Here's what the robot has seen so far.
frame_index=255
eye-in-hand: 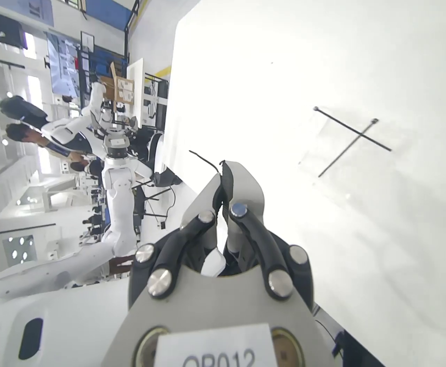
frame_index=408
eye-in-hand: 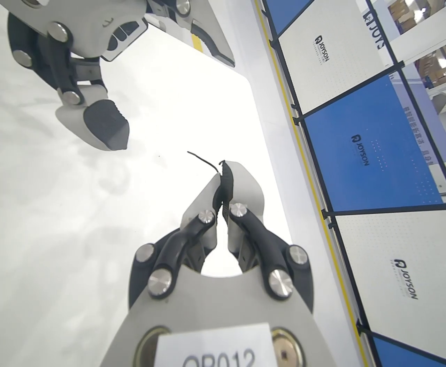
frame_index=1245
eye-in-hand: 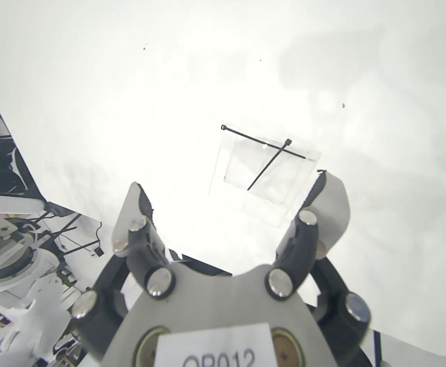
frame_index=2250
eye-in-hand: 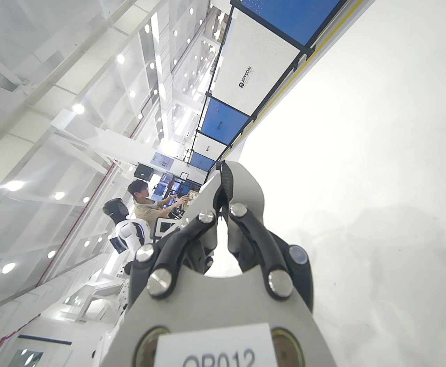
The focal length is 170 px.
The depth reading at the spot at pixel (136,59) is 462.1 cm.
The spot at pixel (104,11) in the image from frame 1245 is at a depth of 20.2 cm.
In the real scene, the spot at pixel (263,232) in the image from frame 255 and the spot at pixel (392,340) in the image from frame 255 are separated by 26.3 cm, point to point.
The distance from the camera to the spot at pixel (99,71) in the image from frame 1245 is 24.2 cm.
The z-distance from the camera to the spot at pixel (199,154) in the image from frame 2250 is 490.7 cm.
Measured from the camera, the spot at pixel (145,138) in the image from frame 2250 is 604.2 cm away.
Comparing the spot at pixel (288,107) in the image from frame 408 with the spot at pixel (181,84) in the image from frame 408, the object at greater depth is the spot at pixel (288,107) in the image from frame 408.
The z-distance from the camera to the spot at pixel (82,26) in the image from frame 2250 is 359.9 cm.
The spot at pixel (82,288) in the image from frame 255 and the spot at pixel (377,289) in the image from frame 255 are 61.7 cm apart.
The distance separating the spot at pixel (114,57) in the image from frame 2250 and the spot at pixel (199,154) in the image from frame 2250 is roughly 333.8 cm.
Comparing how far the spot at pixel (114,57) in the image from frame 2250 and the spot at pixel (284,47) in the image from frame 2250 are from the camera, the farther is the spot at pixel (114,57) in the image from frame 2250.
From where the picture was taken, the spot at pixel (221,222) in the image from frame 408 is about 36.4 cm away.
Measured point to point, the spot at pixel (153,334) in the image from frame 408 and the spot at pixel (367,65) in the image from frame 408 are 270.9 cm apart.
